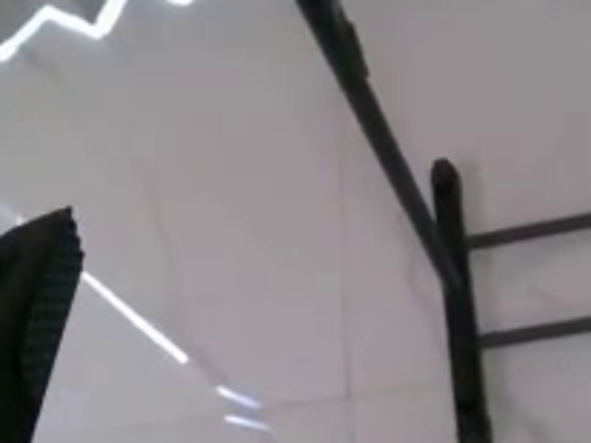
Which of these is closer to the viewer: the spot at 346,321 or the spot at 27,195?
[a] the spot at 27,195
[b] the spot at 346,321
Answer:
[b] the spot at 346,321
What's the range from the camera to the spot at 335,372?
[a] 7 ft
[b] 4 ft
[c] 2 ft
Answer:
[b] 4 ft
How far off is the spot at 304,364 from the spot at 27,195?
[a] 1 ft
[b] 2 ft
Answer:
[b] 2 ft
